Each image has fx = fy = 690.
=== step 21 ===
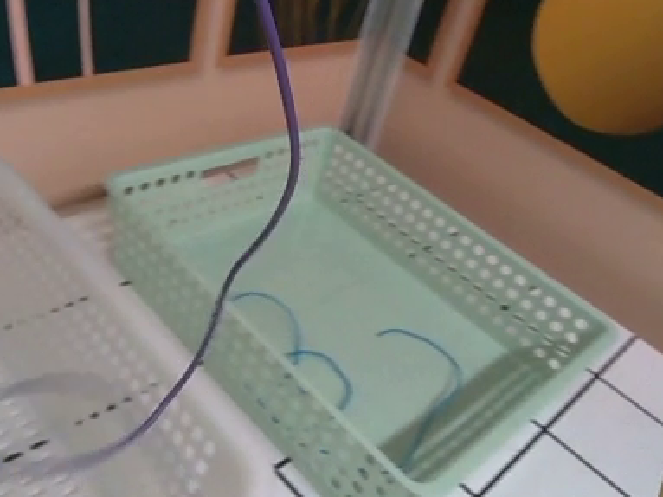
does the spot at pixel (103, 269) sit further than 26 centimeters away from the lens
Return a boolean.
True
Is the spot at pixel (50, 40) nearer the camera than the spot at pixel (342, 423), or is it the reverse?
spot at pixel (342, 423)
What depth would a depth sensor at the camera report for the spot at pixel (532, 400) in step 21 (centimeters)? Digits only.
44.5
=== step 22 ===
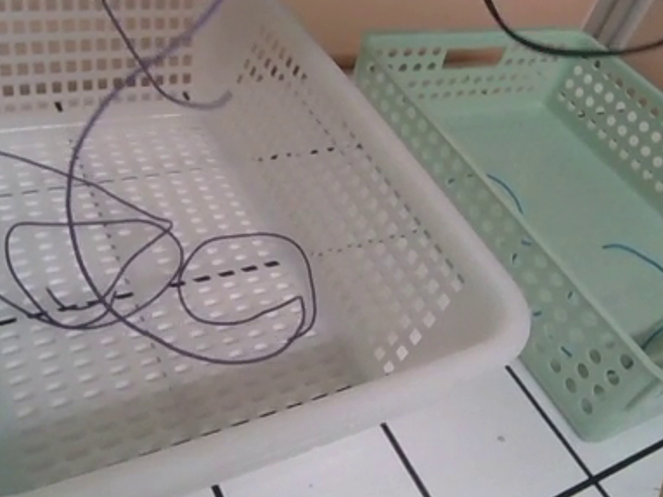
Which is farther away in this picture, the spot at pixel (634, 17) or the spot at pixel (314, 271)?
spot at pixel (634, 17)
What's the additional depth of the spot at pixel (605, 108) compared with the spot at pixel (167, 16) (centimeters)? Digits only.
15.4
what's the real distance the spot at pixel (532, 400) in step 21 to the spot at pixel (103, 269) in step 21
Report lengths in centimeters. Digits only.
28.1
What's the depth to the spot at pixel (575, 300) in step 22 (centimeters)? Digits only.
38.2
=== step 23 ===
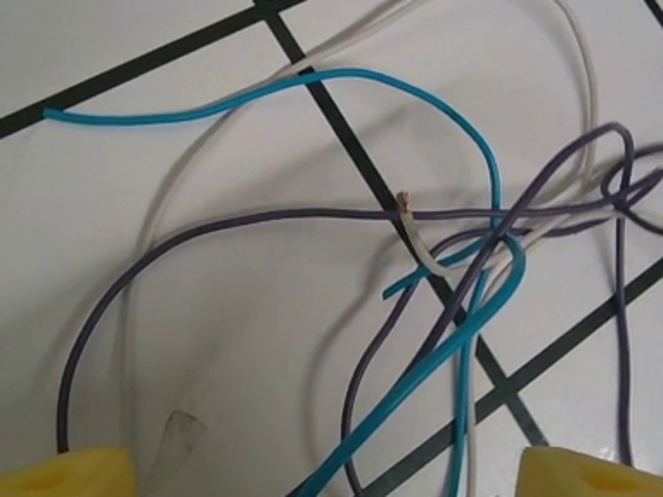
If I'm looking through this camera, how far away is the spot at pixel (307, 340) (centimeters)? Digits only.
14.1
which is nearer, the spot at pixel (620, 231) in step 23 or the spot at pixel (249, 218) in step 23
spot at pixel (249, 218) in step 23
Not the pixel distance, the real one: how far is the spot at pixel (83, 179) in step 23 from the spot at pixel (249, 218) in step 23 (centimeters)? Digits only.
3.4
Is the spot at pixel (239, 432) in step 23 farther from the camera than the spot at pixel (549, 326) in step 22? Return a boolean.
False
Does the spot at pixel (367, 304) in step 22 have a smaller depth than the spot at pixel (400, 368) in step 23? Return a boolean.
False
